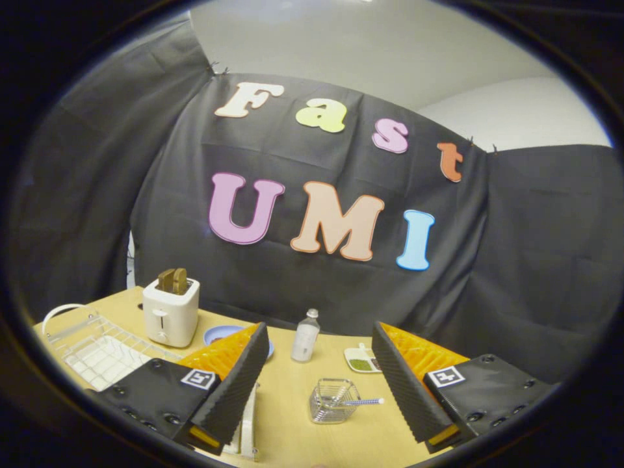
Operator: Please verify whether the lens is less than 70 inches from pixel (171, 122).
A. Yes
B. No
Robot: A
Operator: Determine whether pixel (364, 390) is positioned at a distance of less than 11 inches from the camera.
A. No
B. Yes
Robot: A
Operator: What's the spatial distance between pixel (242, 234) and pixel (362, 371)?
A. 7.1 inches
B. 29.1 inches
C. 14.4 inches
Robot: B
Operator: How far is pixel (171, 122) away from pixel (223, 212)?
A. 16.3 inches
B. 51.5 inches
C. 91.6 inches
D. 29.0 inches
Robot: D
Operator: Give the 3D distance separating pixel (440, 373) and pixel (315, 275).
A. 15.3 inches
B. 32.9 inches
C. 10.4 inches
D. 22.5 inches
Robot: B
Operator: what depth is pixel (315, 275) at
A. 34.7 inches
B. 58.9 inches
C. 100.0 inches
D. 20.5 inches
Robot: A
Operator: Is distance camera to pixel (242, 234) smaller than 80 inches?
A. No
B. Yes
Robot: B
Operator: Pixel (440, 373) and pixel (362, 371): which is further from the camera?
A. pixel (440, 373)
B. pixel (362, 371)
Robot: B
